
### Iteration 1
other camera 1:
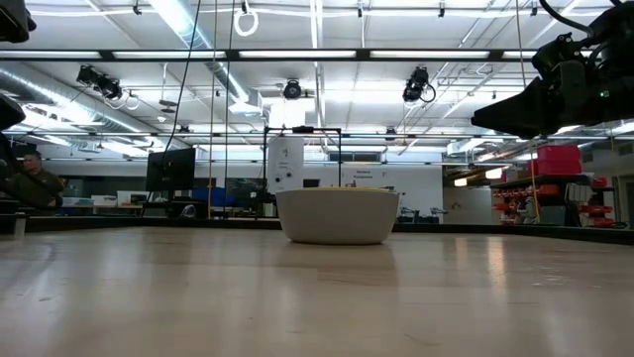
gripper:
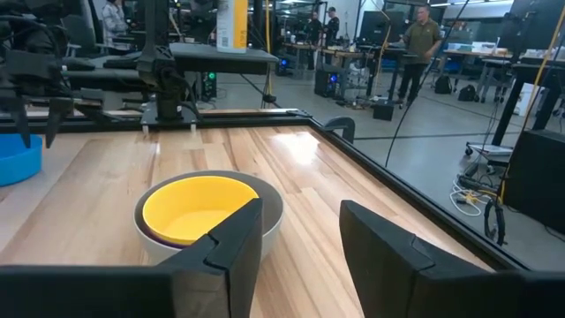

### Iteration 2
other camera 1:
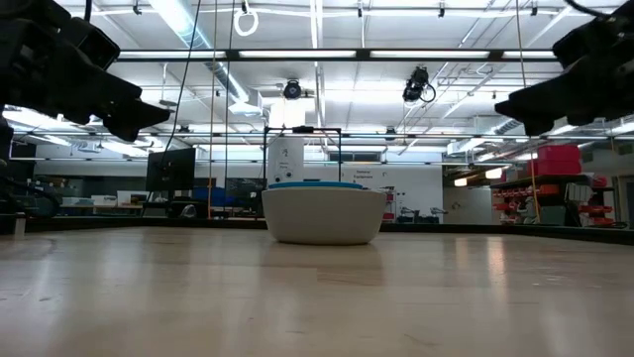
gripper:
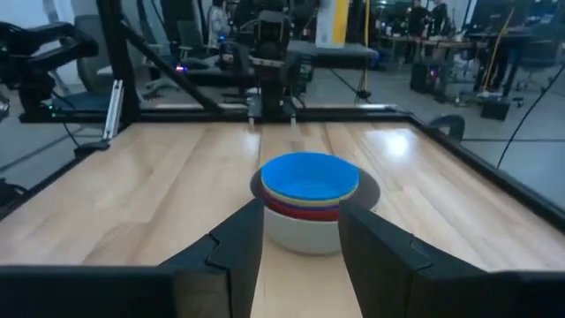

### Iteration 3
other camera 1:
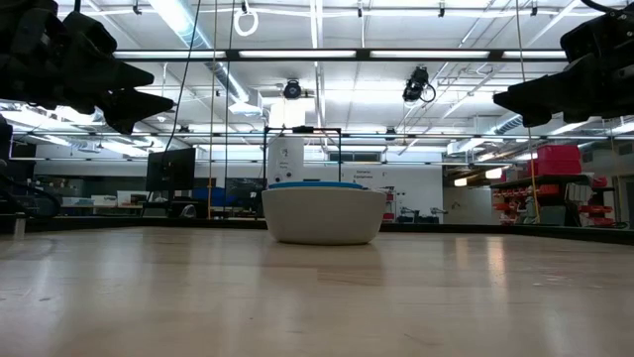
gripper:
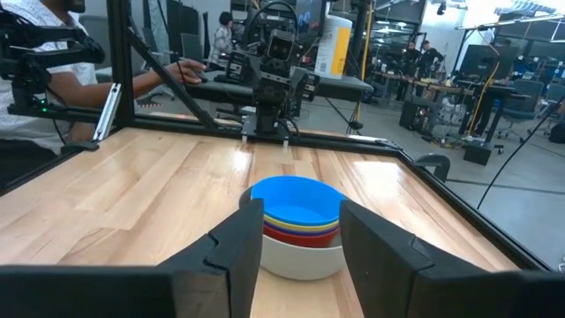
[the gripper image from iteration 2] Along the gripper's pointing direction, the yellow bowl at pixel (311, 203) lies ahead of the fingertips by 7.0 in.
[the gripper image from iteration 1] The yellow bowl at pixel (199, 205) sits 11.0 in from the gripper's fingertips.
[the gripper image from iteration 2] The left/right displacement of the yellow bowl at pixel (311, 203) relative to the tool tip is 0.9 in right.
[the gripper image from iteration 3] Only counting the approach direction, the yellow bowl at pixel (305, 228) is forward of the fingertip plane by 6.7 in.
